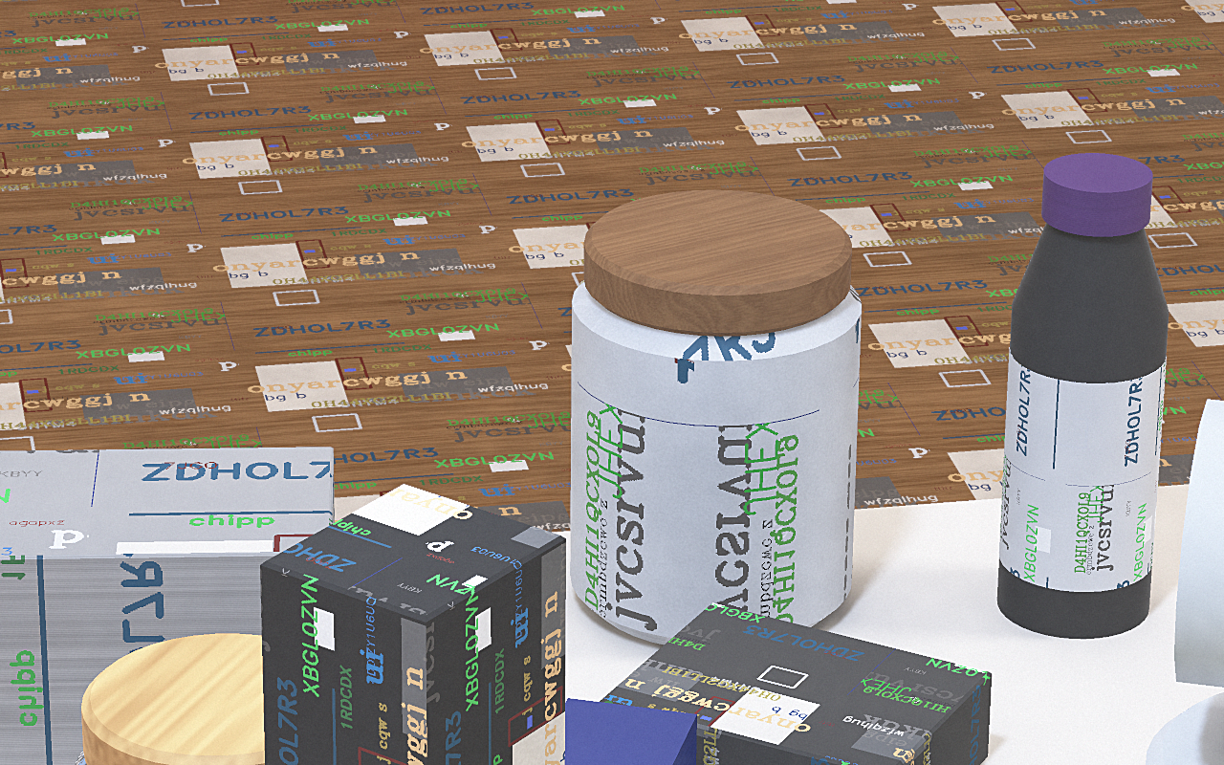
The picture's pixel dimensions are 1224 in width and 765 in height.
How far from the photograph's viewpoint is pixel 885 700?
1.167 meters

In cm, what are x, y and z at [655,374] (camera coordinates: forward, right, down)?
(121.3, 1.2, -0.2)

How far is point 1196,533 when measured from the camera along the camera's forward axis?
1.073 m

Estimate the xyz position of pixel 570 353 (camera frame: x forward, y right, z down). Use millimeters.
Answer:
(3038, -28, -20)

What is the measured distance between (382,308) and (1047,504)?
188.4cm

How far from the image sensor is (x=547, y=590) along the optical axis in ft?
2.823

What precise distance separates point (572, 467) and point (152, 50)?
237.2 cm

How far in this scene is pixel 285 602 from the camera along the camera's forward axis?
0.849 metres

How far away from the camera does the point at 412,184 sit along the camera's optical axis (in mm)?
3323

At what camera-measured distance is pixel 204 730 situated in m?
0.986

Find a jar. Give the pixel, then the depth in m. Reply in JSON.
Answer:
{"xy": [713, 411], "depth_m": 1.214}

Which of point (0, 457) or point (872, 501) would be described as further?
point (872, 501)

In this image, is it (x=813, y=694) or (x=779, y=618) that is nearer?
(x=813, y=694)

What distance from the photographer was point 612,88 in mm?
3515

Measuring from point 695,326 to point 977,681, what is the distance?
12.4 cm

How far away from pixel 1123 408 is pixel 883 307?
6.190 feet

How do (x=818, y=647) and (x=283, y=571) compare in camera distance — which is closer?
(x=283, y=571)

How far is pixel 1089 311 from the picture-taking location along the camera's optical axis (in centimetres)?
122.0
